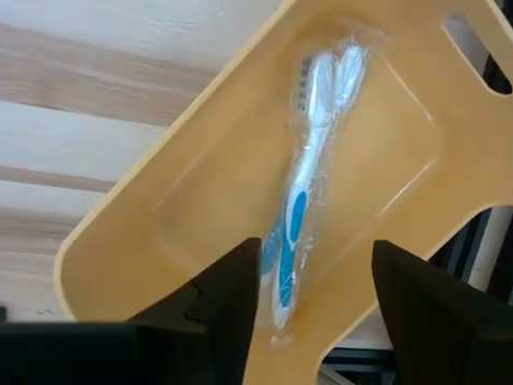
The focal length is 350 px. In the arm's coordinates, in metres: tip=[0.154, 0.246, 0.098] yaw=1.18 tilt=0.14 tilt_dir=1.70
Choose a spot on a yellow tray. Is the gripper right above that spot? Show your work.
Yellow tray: at (445, 160)
Going straight down, the gripper lands at: (279, 172)
Error right in the image: about 0.106 m
Error up in the image: about 0.007 m
Image right, in the arm's axes = (cos(yaw), sin(yaw)) = (cos(1.18), sin(1.18)) = (0.381, 0.925)
Image up, in the arm's axes = (-sin(yaw), cos(yaw)) = (-0.925, 0.381)
Move = error right * image right + error up * image up = 0.106 * (0.381, 0.925) + 0.007 * (-0.925, 0.381) = (0.034, 0.101) m
Target = tip + move = (0.154, 0.246) + (0.034, 0.101) = (0.188, 0.347) m
Distance to move = sqrt(0.034^2 + 0.101^2) = 0.107 m
Lined up (within 0.02 m)? 0.107 >= 0.02, so no
